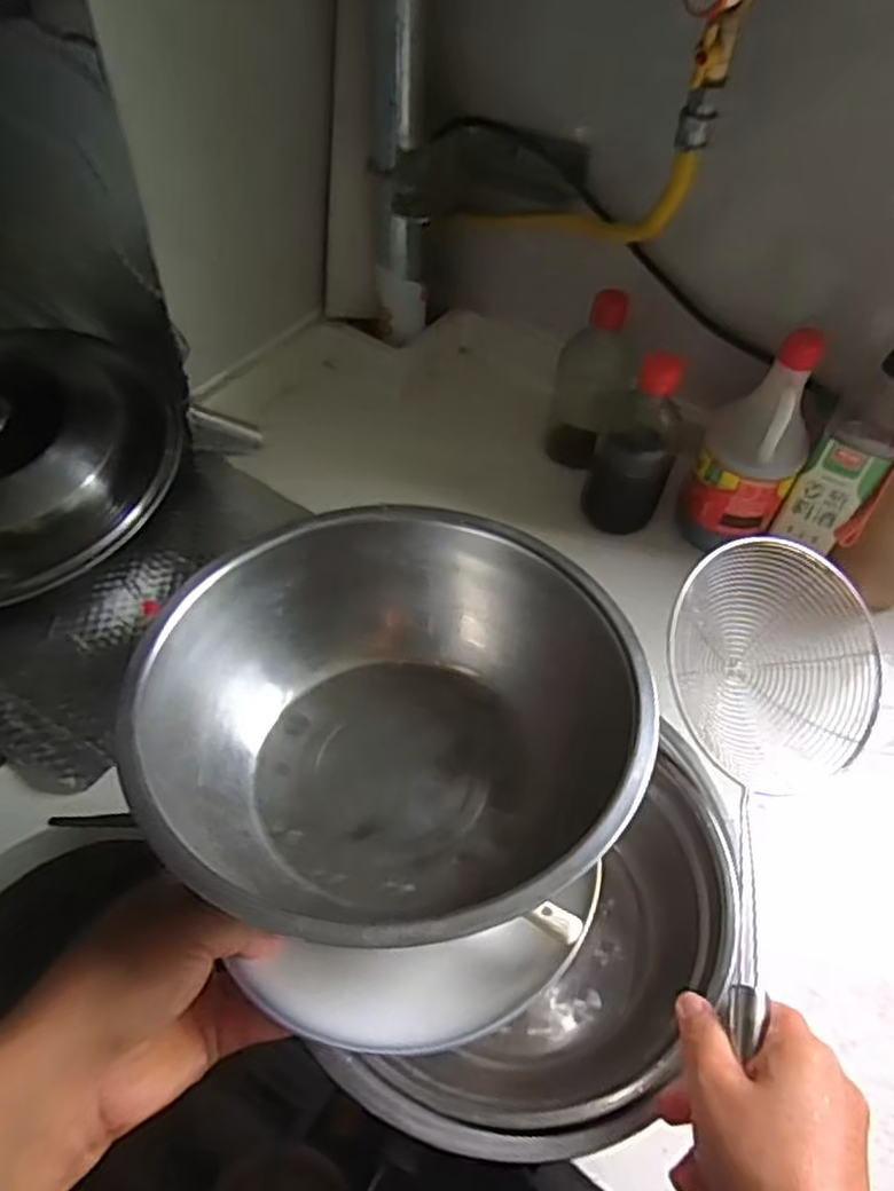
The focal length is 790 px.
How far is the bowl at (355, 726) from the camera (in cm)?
36.1
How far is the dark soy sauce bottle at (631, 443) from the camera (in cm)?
72.1
